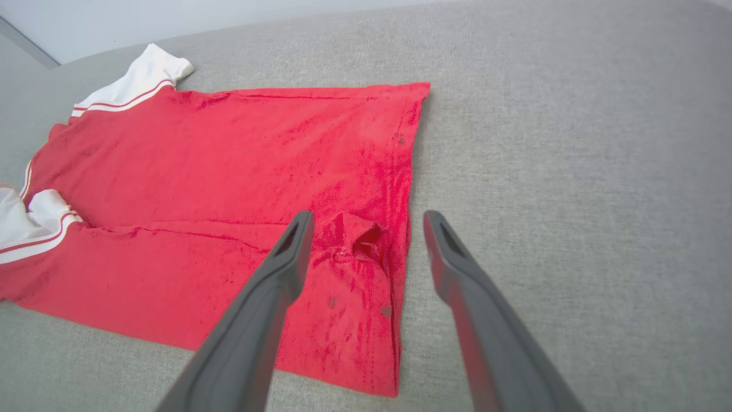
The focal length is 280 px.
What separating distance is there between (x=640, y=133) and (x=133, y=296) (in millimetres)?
401

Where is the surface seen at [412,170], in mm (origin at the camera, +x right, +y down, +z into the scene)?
(36, -24, 211)

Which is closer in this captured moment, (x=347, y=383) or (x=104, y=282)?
(x=347, y=383)

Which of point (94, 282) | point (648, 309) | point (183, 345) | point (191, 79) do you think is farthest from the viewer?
point (191, 79)

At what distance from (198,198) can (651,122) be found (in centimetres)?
36.0

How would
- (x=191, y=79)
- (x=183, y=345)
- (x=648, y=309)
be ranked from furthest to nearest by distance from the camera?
(x=191, y=79) > (x=183, y=345) > (x=648, y=309)

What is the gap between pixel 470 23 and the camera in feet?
0.965

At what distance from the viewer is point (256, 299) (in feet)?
0.231

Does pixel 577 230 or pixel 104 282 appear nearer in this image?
pixel 577 230

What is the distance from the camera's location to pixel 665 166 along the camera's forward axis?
0.592 ft

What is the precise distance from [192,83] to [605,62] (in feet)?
1.403

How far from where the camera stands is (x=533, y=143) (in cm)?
20.4

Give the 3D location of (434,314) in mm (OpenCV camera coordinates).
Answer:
(42, 67, 168)

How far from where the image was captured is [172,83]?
33.0 centimetres

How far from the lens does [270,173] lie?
0.761 feet

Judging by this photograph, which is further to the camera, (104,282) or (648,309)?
(104,282)

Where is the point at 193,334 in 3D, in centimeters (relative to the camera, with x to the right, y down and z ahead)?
(-12.0, 9.2, 19.1)

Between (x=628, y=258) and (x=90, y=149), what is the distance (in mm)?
500

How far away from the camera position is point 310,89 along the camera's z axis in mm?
274

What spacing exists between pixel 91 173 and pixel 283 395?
306mm

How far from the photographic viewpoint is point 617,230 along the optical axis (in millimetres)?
168

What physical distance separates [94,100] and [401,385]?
497 mm

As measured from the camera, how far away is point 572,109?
21.3cm
